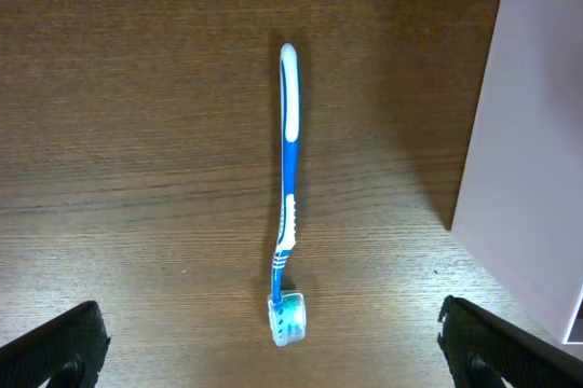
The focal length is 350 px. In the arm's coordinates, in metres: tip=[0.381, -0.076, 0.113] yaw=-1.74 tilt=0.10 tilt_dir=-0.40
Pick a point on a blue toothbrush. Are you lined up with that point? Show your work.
Blue toothbrush: pixel (284, 301)
Where the gripper would land: (271, 179)
Error right in the picture ≈ 0.009 m
Error up in the picture ≈ -0.083 m
Picture right, in the arm's axes = (cos(yaw), sin(yaw)) = (cos(-1.74), sin(-1.74)) = (-0.168, -0.986)
Picture up, in the arm's axes = (-sin(yaw), cos(yaw)) = (0.986, -0.168)
Move = error right * picture right + error up * picture up = 0.009 * (-0.168, -0.986) + (-0.083) * (0.986, -0.168) = (-0.083, 0.005) m
Target = tip + move = (0.381, -0.076) + (-0.083, 0.005) = (0.298, -0.071) m
Length of the move = sqrt((-0.083)^2 + 0.005^2) = 0.083 m
Lined up (within 0.02 m)? 0.083 >= 0.02, so no
